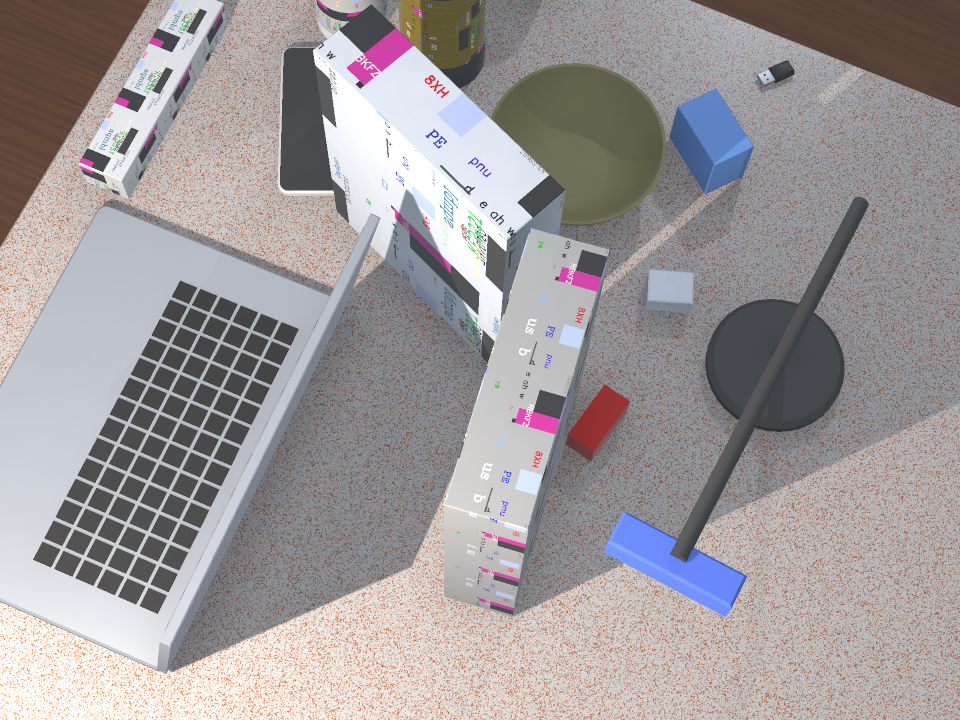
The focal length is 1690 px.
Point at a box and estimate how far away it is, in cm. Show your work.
Position in the image: (711, 141)
Opposite edges: (686, 102), (735, 179)
Apparent size = sqrt((735 - 686)**2 + (179 - 102)**2) = 91 px
Real size ~ 8.1 cm
Depth = focal length * real size / apparent size = 1690 * 8.1 / 91 = 150.4 cm
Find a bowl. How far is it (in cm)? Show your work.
Position in the image: (587, 137)
Opposite edges: (544, 68), (634, 206)
Apparent size = sqrt((634 - 544)**2 + (206 - 68)**2) = 165 px
Real size ~ 14.6 cm
Depth = focal length * real size / apparent size = 1690 * 14.6 / 165 = 149.5 cm
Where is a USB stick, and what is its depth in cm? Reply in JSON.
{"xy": [776, 73], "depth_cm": 151.5}
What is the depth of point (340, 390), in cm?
141.5
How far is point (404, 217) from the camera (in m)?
1.322
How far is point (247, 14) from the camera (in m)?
1.536
